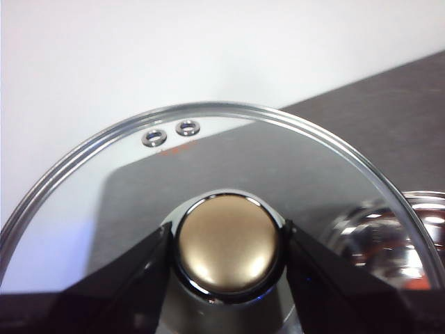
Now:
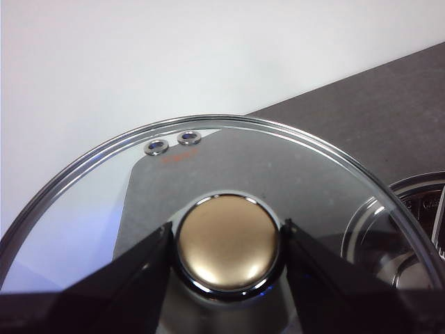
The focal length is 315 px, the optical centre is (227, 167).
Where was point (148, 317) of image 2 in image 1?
on the gripper
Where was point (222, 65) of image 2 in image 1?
[195, 81]
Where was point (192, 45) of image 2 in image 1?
[164, 61]
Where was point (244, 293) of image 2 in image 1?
moved
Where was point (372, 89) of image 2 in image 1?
[340, 107]
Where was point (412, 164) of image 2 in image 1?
hidden
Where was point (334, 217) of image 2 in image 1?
hidden
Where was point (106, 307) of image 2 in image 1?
on the gripper
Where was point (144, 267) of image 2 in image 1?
on the gripper
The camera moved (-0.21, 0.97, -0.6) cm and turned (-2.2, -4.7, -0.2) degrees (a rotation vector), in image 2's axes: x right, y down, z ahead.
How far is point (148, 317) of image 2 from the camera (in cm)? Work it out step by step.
Match in image 1: it moves with the camera, so can't triangulate
Depth by eye: about 9.9 cm
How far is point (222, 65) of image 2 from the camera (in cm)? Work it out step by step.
Match in image 1: (195, 81)
Lens distortion: small
Corrected for the turn = (195, 81) rotated by (2.2, 4.7, 0.2) degrees = (221, 68)
Shift in y = 68 - 65 = 3 px, too small to triangulate
Depth by eye: about 73.9 cm
